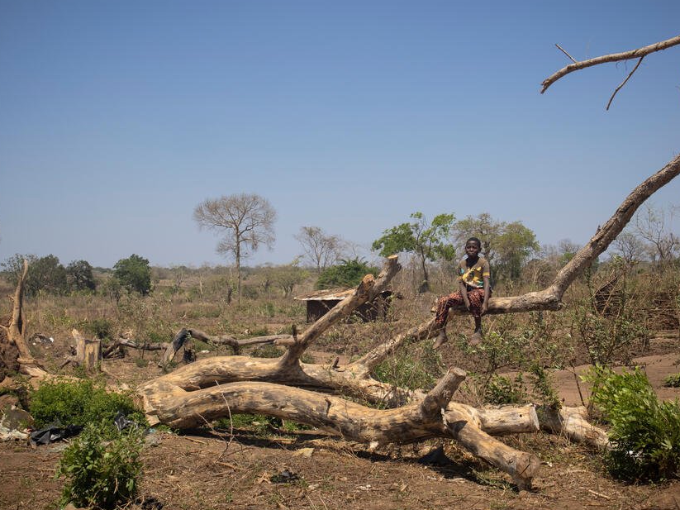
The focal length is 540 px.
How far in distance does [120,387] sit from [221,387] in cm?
208

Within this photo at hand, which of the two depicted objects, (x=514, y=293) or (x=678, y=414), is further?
(x=514, y=293)

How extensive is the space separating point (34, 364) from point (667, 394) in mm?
10738

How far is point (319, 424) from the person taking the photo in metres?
6.81

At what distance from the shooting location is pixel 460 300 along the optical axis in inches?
271

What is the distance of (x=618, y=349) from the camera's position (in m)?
8.38

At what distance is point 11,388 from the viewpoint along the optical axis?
891cm

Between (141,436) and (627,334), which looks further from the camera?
(627,334)

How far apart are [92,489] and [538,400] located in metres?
5.32

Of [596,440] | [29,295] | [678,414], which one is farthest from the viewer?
[29,295]

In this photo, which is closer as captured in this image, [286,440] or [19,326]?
[286,440]

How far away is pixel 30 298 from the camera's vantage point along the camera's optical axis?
27094 mm

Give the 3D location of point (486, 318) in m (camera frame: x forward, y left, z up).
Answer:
(9.09, -2.45, -1.06)

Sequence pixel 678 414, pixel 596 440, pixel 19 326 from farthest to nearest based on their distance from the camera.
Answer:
pixel 19 326
pixel 596 440
pixel 678 414

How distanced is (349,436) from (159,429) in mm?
2721

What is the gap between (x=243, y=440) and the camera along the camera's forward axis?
754 centimetres

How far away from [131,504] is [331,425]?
8.25ft

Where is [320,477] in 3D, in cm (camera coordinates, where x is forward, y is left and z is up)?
(587, 21, -235)

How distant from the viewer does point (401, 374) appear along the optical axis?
765 centimetres

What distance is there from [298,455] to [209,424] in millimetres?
1608

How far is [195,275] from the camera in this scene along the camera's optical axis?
2595 inches

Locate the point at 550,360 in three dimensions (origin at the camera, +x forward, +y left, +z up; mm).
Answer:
(7397, -2872, -1436)

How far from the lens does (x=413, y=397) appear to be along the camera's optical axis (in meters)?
7.32
